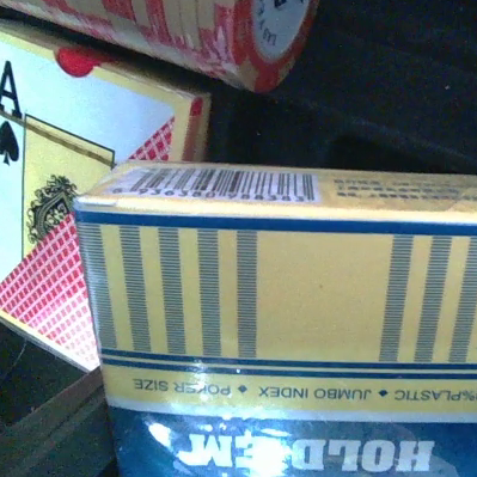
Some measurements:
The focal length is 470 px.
**Someone directly behind the camera, looking where it looks, wants to face the blue-yellow deck at [323, 285]. Should they turn right or left?**
Right

**If the red-white deck at [42, 248] and the blue-yellow deck at [323, 285] traded places, would the blue-yellow deck at [323, 285] end up to the right or left of the red-white deck at [42, 248]?**
Left

**From the middle of the image, which direction, right or left, should a sideways sweep go so that it reaches the border having never met the red-white deck at [42, 248]?**
Right

